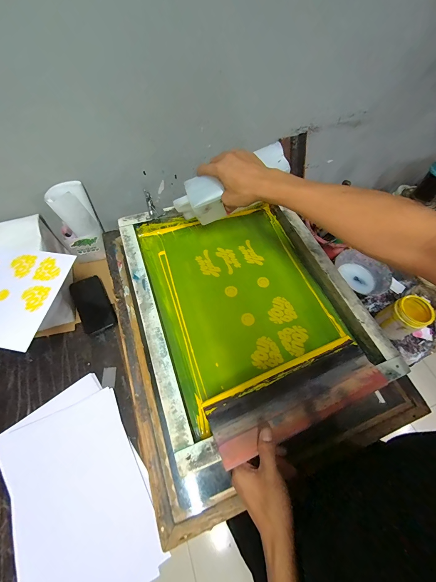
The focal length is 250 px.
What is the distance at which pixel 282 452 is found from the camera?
37.5cm

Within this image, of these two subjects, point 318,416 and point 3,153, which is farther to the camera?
point 3,153

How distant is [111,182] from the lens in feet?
2.180

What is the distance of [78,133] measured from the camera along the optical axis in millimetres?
600

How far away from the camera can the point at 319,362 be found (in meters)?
0.406

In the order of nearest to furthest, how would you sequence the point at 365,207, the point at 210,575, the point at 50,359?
the point at 365,207, the point at 50,359, the point at 210,575

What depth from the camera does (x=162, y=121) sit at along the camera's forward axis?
0.615 m

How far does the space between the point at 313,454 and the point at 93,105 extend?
0.858 metres

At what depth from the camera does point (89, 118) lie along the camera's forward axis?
0.593 meters

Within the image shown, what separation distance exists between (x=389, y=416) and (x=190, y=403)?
0.358 meters

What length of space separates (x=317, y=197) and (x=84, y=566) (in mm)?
738

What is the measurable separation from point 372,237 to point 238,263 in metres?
0.291

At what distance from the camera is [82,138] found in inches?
23.86

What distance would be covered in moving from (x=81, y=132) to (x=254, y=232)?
48.0 cm

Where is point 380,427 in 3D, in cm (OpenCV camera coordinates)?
(28.4, 23.8, 43.6)

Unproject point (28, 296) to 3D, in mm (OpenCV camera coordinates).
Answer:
(-386, 11, 509)

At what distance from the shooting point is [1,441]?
0.513 m

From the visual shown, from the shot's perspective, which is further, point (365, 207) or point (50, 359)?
point (50, 359)

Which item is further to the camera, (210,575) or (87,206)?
(210,575)

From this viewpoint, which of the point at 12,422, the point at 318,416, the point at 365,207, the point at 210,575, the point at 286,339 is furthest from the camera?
the point at 210,575

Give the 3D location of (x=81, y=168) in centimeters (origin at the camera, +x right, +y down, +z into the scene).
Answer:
(-34.5, -30.9, 63.2)

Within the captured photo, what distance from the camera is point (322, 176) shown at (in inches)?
33.85

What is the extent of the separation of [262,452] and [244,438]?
1.12 inches
